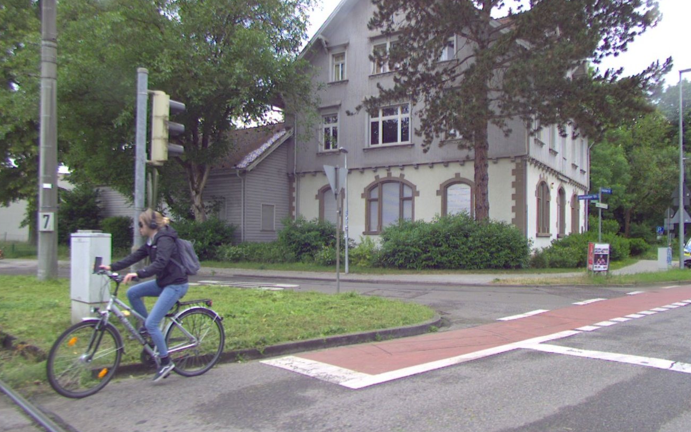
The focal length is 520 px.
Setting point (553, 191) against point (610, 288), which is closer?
point (610, 288)

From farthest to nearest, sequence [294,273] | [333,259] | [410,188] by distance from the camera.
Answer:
[410,188] → [333,259] → [294,273]

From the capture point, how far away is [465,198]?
24.4m

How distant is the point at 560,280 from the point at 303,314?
10919mm

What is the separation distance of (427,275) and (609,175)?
103 ft

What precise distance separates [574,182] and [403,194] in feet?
42.1

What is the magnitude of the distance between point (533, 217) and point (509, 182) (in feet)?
6.97

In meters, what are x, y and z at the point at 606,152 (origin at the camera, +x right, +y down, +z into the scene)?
(21.75, -5.08, 44.06)

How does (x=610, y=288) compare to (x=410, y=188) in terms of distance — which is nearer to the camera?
(x=610, y=288)

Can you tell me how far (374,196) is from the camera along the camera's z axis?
27102mm

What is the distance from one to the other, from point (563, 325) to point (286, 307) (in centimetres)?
473

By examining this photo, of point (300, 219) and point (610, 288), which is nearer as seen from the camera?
point (610, 288)

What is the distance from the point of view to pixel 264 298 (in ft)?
36.9

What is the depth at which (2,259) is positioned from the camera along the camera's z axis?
29965 millimetres

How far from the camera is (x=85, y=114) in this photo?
83.6 ft

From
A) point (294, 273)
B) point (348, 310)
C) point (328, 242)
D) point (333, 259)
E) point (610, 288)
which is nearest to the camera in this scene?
point (348, 310)

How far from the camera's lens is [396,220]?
868 inches

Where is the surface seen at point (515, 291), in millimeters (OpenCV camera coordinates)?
(4641, 1998, 14345)

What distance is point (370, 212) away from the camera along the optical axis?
27156mm

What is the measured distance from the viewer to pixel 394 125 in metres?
32.3

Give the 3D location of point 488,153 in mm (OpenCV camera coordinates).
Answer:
(5708, -2375, 21031)

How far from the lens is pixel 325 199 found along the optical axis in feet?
94.6

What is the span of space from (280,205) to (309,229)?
19.8 feet
